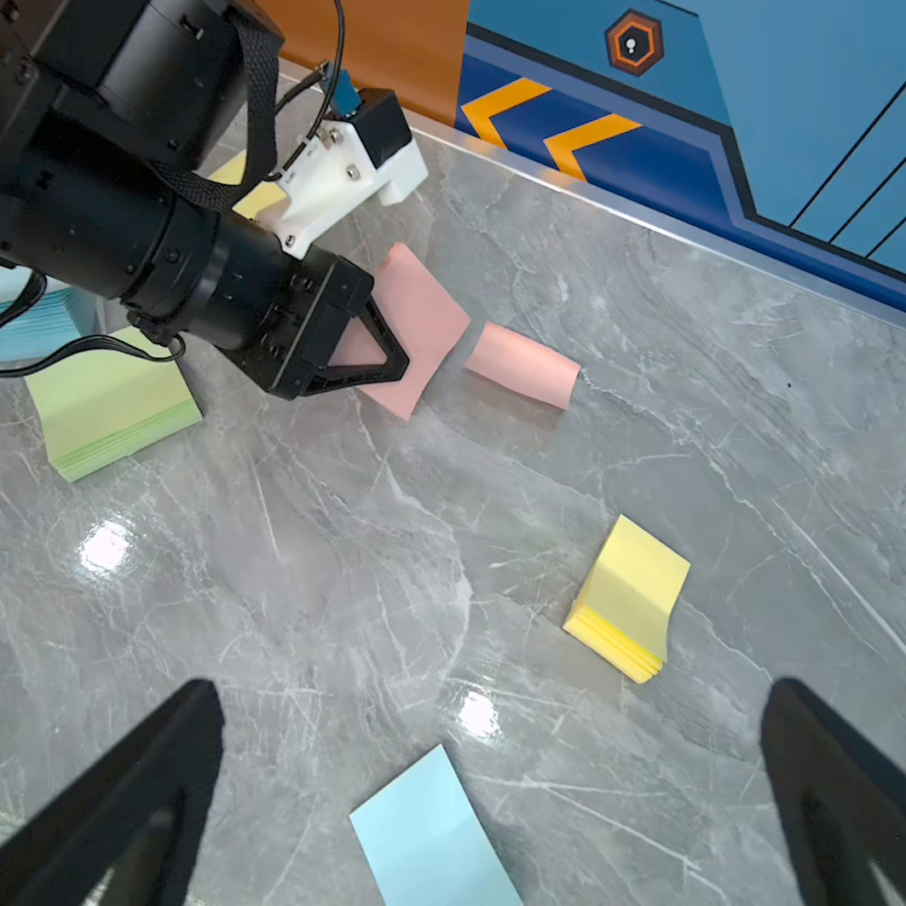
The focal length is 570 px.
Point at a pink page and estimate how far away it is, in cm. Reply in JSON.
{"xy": [520, 366], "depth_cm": 41.0}
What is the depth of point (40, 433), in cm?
34.2
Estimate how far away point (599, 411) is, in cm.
41.6
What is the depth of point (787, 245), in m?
0.536
